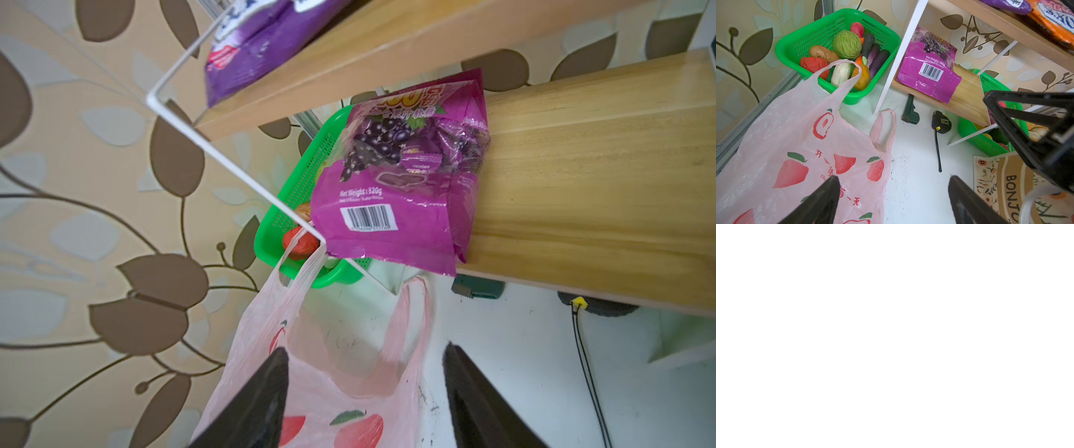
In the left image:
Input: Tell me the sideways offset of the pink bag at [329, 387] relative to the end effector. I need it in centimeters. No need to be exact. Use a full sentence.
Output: The arm's lateral step to align the jaws with the pink bag at [329, 387] is 4 centimeters left.
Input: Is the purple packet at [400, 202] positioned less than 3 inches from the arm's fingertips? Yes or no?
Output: No
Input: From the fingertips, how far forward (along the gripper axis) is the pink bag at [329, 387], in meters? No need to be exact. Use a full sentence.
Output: For the fingertips to be even with the pink bag at [329, 387], the arm must advance 0.11 meters.
